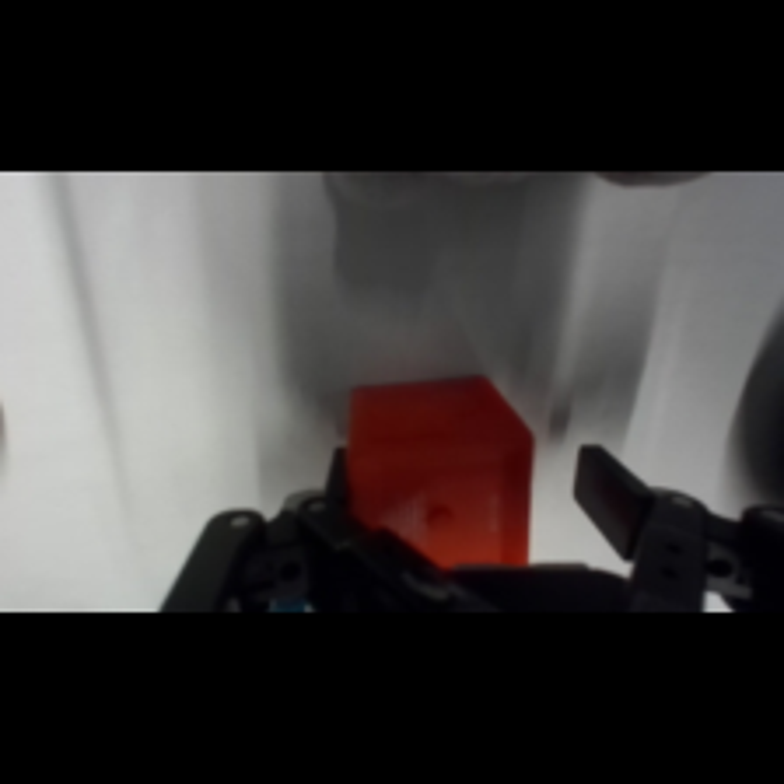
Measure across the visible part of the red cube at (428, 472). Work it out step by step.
Actual span ≈ 5.2 cm
Opposite edges: (348, 472), (530, 472)
Span in pixels = 530 − 348 = 182 px
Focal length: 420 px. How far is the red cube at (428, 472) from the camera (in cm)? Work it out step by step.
Distance = focal length × actual span ÷ span in pixels = 420 × 5.2 ÷ 182 = 12.0 cm
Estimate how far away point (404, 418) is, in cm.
13.5
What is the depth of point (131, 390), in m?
0.163
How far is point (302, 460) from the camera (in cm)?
17.6
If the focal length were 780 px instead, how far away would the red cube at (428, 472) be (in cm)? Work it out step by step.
Distance = focal length × actual span ÷ span in pixels = 780 × 5.2 ÷ 182 = 22.3 cm
